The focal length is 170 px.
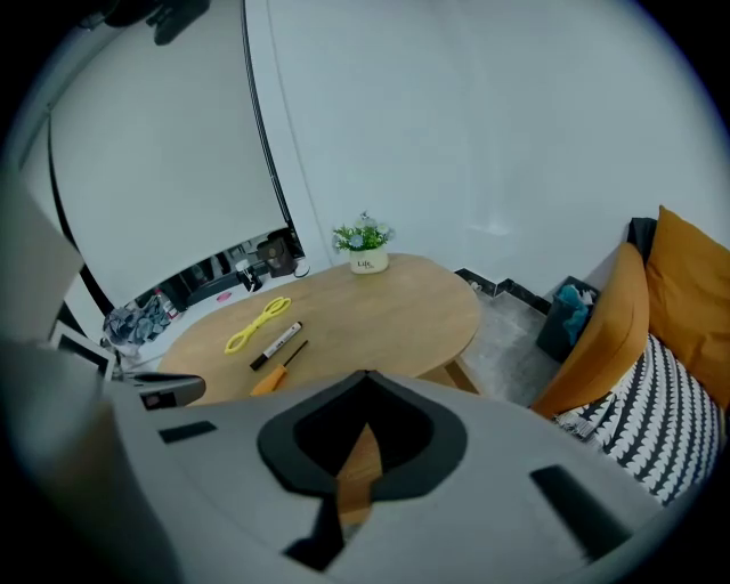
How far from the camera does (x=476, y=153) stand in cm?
72.8

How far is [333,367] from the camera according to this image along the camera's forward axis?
281mm

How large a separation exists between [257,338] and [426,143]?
1047mm

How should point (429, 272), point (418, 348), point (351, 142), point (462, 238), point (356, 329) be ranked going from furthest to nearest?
point (462, 238) → point (351, 142) → point (429, 272) → point (356, 329) → point (418, 348)

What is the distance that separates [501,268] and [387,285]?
0.876 metres

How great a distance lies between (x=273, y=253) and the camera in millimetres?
824

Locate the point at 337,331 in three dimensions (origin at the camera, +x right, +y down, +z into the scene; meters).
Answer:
(-0.064, 0.093, 0.358)

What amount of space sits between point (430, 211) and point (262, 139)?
890 mm

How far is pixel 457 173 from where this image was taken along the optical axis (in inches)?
31.36

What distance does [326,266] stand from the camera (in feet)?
2.573

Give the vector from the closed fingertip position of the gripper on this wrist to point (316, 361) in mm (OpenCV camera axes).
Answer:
(-87, 83, 194)

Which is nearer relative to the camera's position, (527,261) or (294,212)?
(294,212)

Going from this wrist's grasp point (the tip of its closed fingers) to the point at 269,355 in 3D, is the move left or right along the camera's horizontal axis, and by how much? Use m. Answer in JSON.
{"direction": "left", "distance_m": 0.196}

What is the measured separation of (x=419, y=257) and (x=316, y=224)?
44.0cm

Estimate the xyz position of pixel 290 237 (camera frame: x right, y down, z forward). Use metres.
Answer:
(-0.403, -0.263, 0.845)

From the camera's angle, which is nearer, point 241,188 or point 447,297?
point 447,297

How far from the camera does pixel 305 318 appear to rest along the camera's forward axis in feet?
1.366

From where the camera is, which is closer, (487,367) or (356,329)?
(356,329)

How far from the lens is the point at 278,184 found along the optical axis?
0.645m

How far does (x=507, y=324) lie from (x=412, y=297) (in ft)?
2.481

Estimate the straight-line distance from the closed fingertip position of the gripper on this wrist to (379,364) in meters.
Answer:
0.183

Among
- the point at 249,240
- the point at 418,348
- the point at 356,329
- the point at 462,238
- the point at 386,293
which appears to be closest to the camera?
the point at 418,348

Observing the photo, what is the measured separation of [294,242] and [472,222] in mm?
1059

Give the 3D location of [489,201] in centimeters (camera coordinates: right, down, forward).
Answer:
(70.2, -49.5, 80.6)

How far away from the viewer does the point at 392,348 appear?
0.964 feet

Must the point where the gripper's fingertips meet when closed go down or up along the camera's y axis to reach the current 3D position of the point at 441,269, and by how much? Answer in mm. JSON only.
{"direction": "up", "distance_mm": 106}

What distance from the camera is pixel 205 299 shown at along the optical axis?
0.854m
